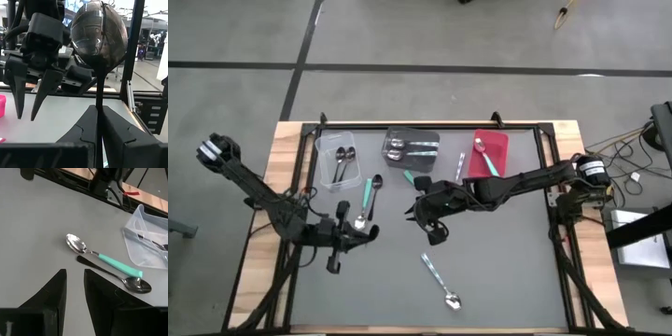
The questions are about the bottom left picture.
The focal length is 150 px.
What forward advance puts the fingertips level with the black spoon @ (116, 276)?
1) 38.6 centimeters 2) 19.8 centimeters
2
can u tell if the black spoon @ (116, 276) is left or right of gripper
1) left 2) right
2
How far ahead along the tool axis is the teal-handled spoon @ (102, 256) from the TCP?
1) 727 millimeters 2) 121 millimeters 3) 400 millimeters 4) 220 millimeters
4
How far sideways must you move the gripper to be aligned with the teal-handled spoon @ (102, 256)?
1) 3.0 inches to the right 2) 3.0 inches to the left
1
